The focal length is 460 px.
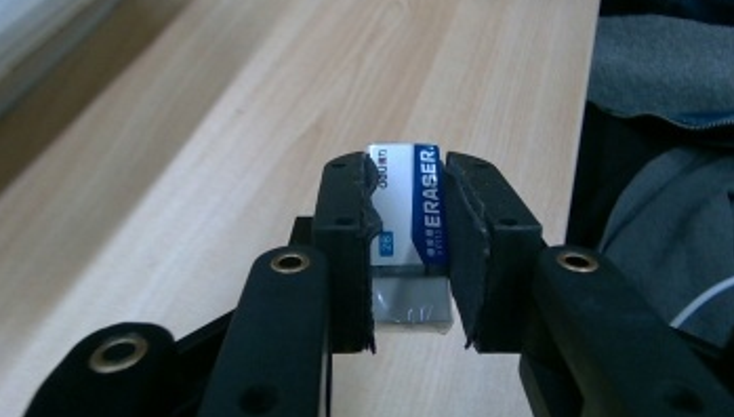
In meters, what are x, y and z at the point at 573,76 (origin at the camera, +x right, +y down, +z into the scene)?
(0.114, -0.073, 0.248)

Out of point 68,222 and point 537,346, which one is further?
point 68,222

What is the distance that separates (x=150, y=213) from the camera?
0.627 feet

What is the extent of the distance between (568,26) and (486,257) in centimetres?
24.4

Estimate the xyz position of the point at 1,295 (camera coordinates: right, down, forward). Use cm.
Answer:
(-13.6, 3.2, 17.0)

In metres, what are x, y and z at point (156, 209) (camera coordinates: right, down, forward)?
(-0.088, 0.000, 0.192)

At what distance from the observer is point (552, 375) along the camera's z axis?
7.6 centimetres

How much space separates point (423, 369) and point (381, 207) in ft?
0.256

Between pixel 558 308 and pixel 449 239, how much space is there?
0.040 m

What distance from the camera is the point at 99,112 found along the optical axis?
217mm

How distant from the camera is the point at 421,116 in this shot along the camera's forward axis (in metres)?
0.226

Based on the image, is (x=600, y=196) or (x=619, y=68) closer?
(x=600, y=196)

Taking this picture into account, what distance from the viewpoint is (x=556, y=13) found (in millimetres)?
275

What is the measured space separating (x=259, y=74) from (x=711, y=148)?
0.940ft

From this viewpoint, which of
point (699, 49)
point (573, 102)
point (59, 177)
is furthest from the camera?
point (699, 49)

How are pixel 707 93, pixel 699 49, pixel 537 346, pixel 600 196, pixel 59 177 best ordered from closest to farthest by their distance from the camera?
pixel 537 346, pixel 59 177, pixel 600 196, pixel 707 93, pixel 699 49

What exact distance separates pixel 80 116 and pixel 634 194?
0.305 meters

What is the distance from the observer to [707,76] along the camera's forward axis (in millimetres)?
1207

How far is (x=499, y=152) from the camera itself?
0.714ft

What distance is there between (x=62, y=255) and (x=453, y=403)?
0.521 ft

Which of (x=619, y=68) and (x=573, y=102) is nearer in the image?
(x=573, y=102)

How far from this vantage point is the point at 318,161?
210mm

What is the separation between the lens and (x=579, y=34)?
0.267m
